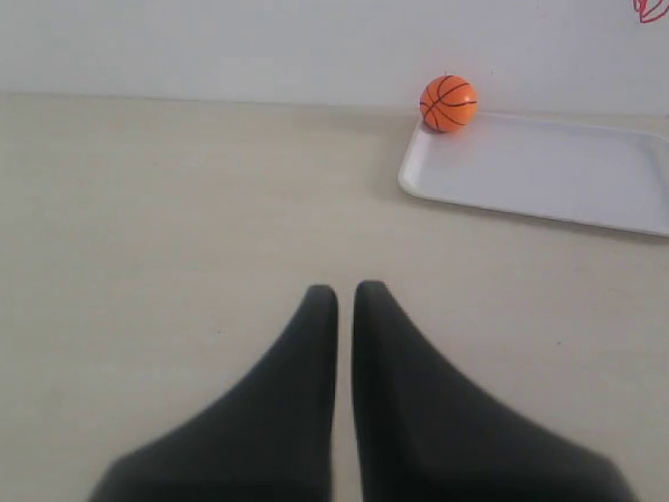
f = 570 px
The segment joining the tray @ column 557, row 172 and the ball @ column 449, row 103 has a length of 12.8 cm.
